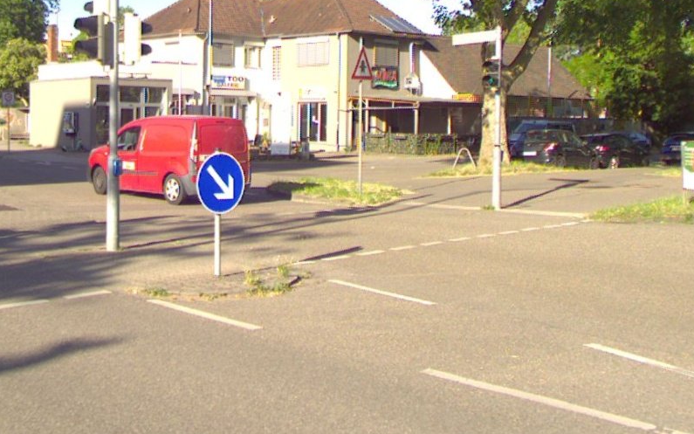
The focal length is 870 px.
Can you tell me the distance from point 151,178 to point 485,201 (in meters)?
6.67

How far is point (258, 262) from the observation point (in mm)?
9769

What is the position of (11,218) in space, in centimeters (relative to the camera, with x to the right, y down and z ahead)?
(-503, 7, 1251)

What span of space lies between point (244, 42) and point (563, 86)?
2188 cm

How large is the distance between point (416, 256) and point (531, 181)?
42.6 ft

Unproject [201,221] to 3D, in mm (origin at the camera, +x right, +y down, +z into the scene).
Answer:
(-2286, 82, 13535)

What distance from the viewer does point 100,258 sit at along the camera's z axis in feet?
31.8

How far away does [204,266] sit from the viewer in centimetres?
907

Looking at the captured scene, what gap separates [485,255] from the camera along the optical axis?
10.9 meters

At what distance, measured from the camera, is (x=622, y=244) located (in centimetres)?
1262

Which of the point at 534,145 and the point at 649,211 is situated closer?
the point at 649,211

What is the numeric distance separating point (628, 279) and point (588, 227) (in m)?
4.97

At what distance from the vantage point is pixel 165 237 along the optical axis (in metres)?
11.5

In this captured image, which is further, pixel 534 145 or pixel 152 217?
pixel 534 145

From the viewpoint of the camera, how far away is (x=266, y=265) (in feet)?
30.6

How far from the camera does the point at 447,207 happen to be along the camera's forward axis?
1727 cm

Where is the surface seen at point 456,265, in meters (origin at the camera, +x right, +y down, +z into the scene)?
(1.17, 0.49, 10.13)

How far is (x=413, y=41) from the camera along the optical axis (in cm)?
5212

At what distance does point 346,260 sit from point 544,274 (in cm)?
208

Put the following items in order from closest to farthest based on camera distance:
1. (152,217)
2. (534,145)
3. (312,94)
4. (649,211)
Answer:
(152,217) < (649,211) < (534,145) < (312,94)

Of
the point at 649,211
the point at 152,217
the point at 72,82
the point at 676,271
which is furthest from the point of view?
the point at 72,82

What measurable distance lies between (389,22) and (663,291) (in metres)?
43.6
